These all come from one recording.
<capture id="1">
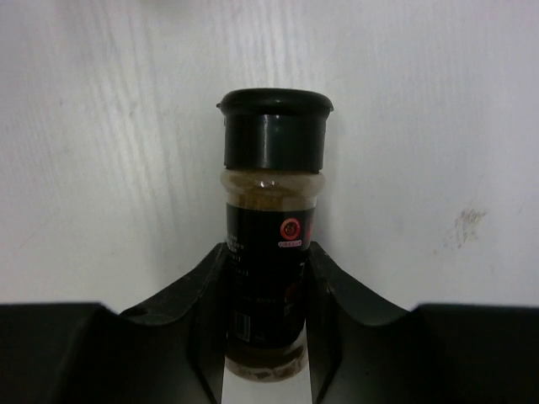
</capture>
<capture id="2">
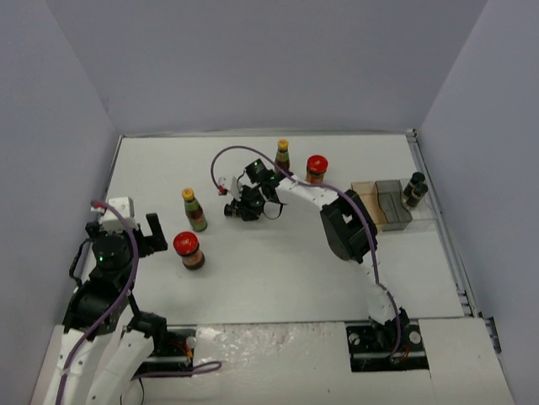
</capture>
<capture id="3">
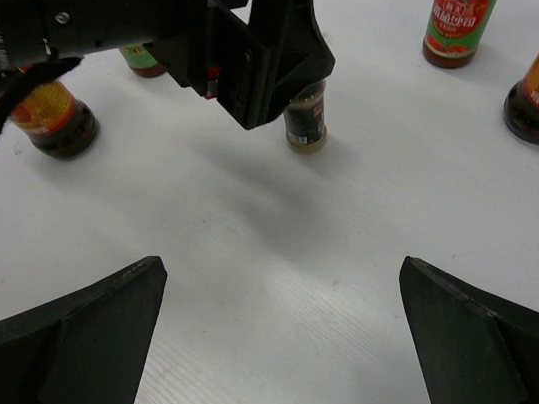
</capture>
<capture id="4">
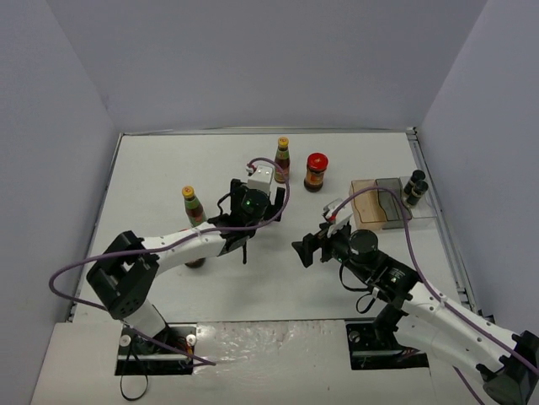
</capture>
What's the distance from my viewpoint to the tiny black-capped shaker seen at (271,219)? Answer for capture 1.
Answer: 11.3 cm
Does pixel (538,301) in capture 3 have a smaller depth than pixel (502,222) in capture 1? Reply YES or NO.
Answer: NO
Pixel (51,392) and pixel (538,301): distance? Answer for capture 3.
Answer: 32.6 cm
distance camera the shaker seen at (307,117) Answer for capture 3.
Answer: 32.6 cm
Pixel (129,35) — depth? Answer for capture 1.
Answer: 13.5 cm
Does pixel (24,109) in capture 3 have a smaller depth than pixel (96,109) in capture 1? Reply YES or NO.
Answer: NO
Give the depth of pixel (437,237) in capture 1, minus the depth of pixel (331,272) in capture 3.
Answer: -16.7 cm
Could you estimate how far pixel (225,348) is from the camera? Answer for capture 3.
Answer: 30.7 cm
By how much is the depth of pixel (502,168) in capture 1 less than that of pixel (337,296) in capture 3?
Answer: 16.3 cm
